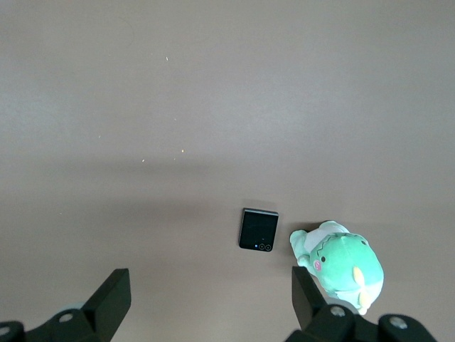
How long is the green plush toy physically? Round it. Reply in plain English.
0.15 m end to end.
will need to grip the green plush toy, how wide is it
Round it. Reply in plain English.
Best guess: 0.10 m.
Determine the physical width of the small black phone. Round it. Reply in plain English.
Just about 0.07 m.
